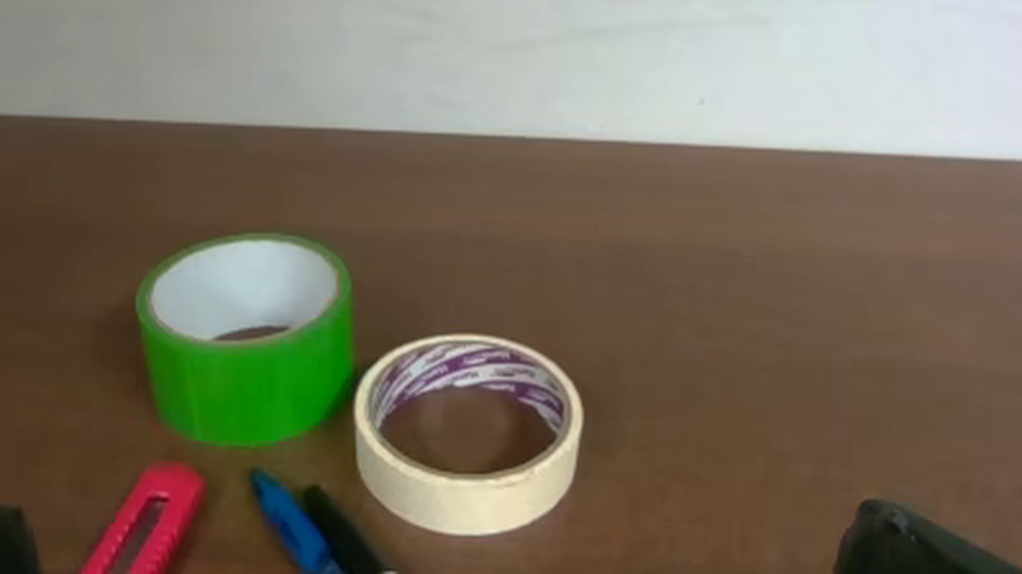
Quick one: is the tape roll located at [247, 298] under 3.8 centimeters wide?
No

What distance separates the tape roll located at [247, 298] from the camera?
39.0 centimeters

